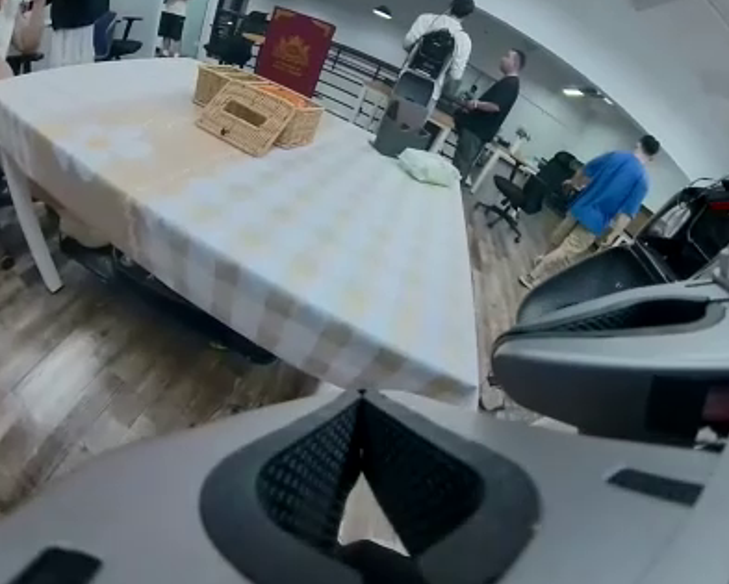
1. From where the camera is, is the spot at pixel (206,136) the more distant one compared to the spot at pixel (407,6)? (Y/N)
N
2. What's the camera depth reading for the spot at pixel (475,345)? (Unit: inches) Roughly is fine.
14 inches
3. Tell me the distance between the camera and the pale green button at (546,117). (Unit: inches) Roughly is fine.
no pale green button in this image
